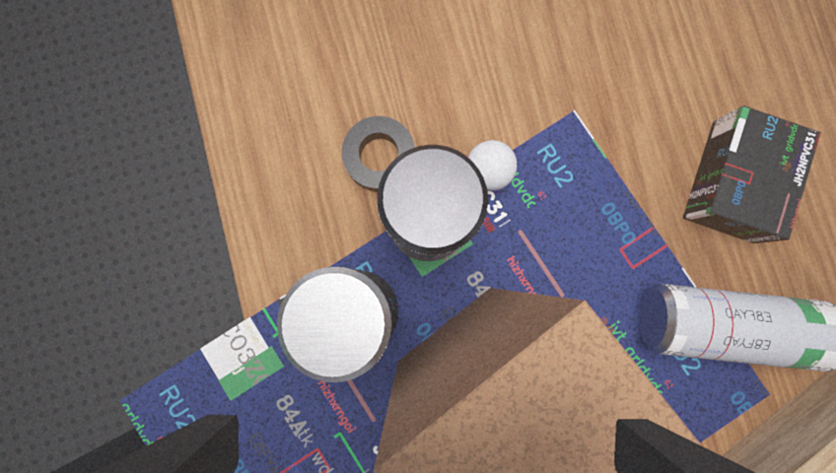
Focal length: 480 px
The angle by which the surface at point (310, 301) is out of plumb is 90 degrees.
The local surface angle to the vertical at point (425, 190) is 90 degrees.
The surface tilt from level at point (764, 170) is 0 degrees.
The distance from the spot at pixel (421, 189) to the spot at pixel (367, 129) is 0.13 meters.
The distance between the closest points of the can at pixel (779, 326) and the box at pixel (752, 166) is 0.04 meters.
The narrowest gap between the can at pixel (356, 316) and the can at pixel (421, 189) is 0.03 meters.
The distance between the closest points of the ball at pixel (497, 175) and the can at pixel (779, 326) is 0.14 meters.
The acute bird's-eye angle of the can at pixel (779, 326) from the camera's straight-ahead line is 86 degrees.
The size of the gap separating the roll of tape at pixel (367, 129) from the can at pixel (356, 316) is 0.07 meters.
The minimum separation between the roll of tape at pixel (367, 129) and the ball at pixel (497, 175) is 0.04 meters.
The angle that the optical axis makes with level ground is 85 degrees.
